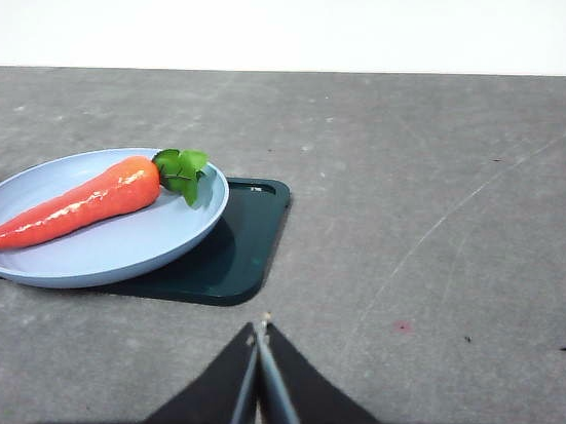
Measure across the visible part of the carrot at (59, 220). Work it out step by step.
Real size ≈ 12.8 cm
Opposite edges: (3, 249), (158, 171)
Size in pixels = √((158 − 3)² + (249 − 171)²) = 174 px
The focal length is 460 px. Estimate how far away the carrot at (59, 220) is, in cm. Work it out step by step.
Depth = focal length × real size / size in pixels = 460 × 12.8 / 174 = 33.8 cm
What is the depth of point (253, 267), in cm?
32.7
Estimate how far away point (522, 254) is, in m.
0.336
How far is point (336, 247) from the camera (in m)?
0.353
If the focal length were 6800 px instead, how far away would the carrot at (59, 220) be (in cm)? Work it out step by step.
Depth = focal length × real size / size in pixels = 6800 × 12.8 / 174 = 500.2 cm
